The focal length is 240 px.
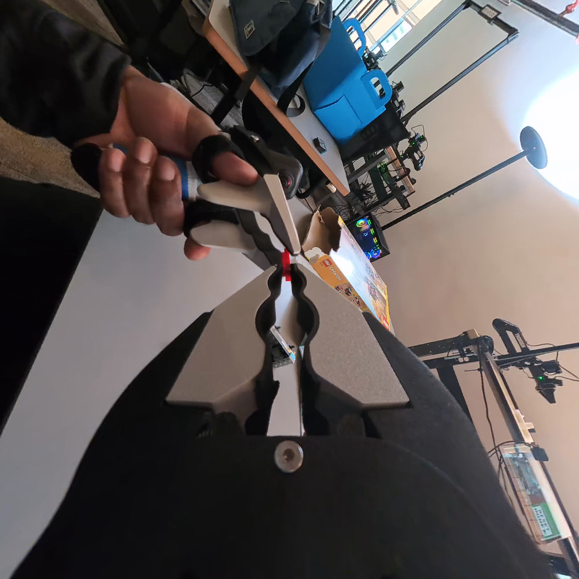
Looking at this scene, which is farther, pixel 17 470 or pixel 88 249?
pixel 88 249

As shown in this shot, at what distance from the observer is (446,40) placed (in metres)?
3.53

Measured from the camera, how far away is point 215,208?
0.20 meters

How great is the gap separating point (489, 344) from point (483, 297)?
1.28 metres

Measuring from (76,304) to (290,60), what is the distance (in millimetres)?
873

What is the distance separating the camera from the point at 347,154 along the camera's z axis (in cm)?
130.6

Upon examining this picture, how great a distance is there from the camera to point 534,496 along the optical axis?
999 mm

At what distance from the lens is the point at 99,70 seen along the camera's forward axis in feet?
0.51

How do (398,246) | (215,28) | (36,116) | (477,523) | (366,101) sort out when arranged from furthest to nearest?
(398,246)
(366,101)
(215,28)
(36,116)
(477,523)

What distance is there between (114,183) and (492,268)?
3055 millimetres

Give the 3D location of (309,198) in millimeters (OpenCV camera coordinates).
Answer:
(213, -979, 2625)

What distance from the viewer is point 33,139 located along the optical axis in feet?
2.94

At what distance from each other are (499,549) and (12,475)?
8.67 inches

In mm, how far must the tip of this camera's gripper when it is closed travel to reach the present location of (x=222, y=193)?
66

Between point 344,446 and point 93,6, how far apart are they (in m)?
2.35

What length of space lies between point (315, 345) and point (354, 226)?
295.5cm

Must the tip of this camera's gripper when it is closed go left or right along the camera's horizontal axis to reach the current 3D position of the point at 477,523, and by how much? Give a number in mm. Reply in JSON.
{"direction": "right", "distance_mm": 35}

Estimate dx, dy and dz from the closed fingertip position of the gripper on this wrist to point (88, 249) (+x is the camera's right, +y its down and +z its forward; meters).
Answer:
(-0.168, -0.019, 0.051)

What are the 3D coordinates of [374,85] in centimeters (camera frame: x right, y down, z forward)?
(40.3, -96.2, 114.4)

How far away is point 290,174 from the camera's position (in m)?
0.28

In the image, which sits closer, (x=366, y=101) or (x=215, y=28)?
(x=215, y=28)

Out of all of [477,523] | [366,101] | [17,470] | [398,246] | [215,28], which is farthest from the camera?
[398,246]

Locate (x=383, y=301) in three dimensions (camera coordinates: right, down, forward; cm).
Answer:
(24.2, 3.1, 62.7)

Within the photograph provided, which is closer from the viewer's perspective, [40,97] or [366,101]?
[40,97]

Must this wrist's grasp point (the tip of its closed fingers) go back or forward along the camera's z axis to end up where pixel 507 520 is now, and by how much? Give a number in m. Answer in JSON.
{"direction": "back", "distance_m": 0.107}

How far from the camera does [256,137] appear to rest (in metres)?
0.19

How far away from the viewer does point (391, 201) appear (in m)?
3.17
